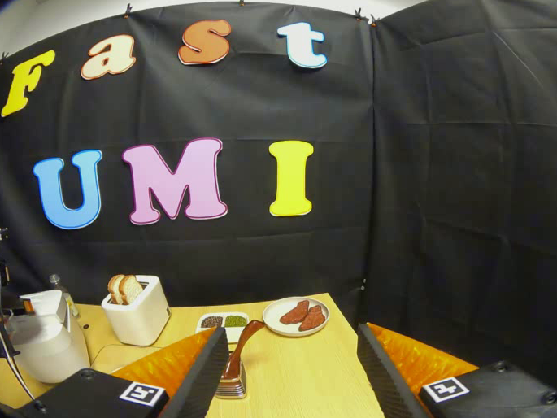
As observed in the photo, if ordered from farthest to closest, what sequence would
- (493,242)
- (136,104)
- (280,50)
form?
1. (280,50)
2. (136,104)
3. (493,242)

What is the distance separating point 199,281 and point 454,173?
0.951 m

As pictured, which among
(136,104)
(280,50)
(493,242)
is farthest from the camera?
(280,50)

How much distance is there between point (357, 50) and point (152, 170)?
104.3cm

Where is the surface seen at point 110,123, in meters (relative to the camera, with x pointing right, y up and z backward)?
(-0.616, 0.356, -0.758)

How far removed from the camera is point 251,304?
0.805 metres

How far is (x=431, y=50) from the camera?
0.671m

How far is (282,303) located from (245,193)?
0.433 meters

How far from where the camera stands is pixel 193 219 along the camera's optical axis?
33.59 inches

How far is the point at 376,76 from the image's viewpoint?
0.936m

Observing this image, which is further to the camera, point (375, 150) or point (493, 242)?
point (375, 150)

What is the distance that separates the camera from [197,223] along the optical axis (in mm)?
857

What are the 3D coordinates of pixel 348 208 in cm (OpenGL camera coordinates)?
(26.5, 0.2, -96.1)

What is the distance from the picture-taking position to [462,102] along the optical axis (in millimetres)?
607

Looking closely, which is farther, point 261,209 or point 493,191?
point 261,209

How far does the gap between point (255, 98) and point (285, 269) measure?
0.717 m

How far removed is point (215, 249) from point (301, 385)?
1.915 feet

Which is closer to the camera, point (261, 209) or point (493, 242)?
point (493, 242)

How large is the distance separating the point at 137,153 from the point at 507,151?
1164 mm

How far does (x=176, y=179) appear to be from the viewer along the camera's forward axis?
0.829 meters

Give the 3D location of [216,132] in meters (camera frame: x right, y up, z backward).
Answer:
(-0.215, 0.300, -0.846)

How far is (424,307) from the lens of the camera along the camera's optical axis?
2.385 ft

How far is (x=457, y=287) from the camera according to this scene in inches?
24.60
